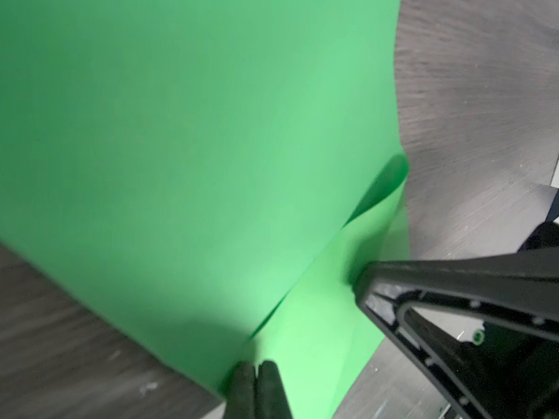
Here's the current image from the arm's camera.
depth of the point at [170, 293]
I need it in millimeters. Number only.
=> 68
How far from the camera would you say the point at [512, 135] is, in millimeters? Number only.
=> 221
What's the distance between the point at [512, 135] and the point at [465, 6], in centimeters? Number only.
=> 14
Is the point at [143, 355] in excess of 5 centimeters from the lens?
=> Yes
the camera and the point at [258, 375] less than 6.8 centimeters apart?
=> No
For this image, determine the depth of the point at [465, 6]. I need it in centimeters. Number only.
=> 11
